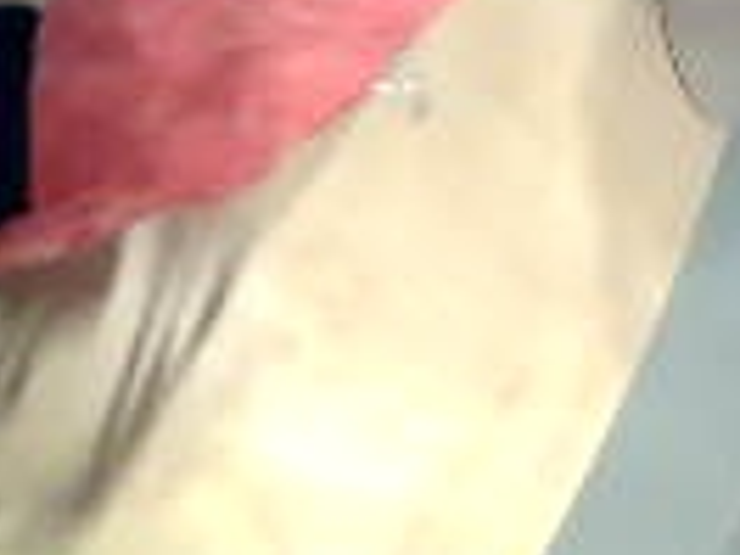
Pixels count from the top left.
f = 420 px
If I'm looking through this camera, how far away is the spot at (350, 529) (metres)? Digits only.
0.197
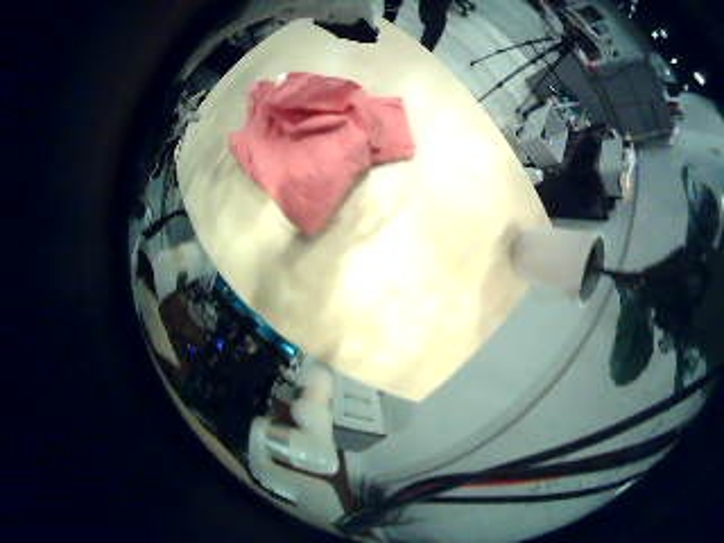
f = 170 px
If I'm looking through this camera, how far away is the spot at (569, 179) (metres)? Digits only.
0.976
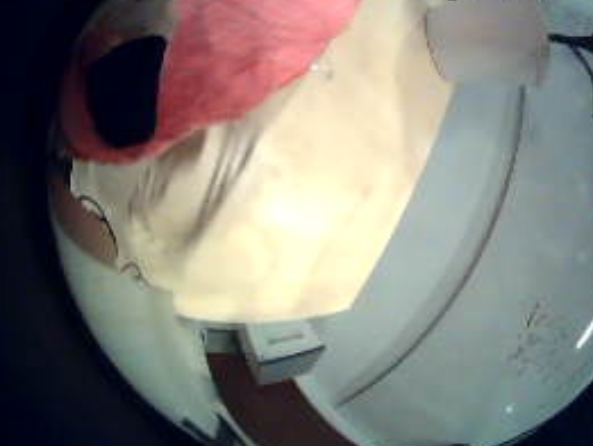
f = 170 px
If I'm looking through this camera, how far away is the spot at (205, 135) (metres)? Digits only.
0.132
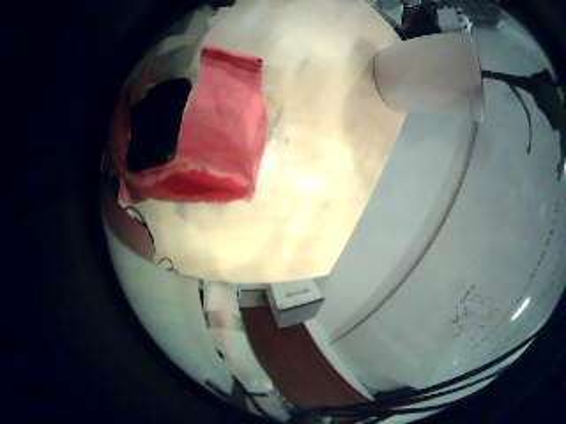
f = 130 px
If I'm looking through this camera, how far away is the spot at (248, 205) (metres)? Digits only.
0.198
